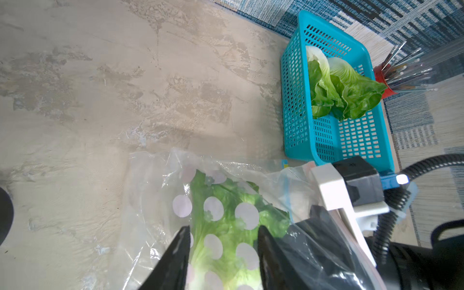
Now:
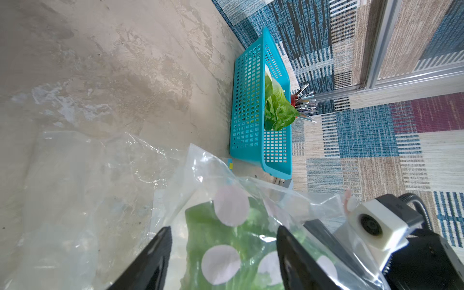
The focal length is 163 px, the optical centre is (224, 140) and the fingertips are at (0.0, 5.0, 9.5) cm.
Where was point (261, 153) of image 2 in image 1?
[310, 148]
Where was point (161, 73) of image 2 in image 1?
[201, 98]
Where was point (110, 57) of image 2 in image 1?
[164, 99]
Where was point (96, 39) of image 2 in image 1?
[155, 91]
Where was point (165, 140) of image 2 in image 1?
[210, 149]
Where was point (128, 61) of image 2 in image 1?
[176, 97]
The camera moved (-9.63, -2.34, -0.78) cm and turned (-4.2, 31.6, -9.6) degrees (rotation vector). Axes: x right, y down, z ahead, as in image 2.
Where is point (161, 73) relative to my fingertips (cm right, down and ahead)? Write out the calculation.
Match in image 1: (201, 98)
Lens distortion: small
With the camera's turn undone = (201, 98) rotated by (4.2, -31.6, 9.6) degrees = (99, 58)
Parallax in x = 99 - 161 = -62 px
Pixels from centre = 99 - 224 = -125 px
Depth = (focal length * move right - pixels from centre * move ahead) / parallax = (163 * (-9.63) - (-125) * (-0.78)) / (-62) = (-1569.69 - 97.5) / (-62) = -1667.19 / (-62) = 26.9 cm
Right of the camera: about -10.3 cm
Down from the camera: about -10.4 cm
Offset = (right, down, depth) - fingertips = (-10.3, -10.4, 26.9) - (0.0, 5.0, 9.5) = (-10.3, -15.4, 17.4) cm
Between the fingers? no
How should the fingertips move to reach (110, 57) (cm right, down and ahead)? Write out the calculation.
Match in image 1: (164, 99)
Lens distortion: small
With the camera's turn undone = (164, 99) rotated by (4.2, -31.6, 9.6) degrees = (28, 36)
Parallax in x = 28 - 110 = -82 px
Pixels from centre = 28 - 224 = -196 px
Depth = (focal length * move right - pixels from centre * move ahead) / parallax = (163 * (-9.63) - (-196) * (-0.78)) / (-82) = (-1569.69 - 152.88) / (-82) = -1722.57 / (-82) = 21.0 cm
Right of the camera: about -14.7 cm
Down from the camera: about -10.1 cm
Offset = (right, down, depth) - fingertips = (-14.7, -10.1, 21.0) - (0.0, 5.0, 9.5) = (-14.7, -15.1, 11.5) cm
Between the fingers? no
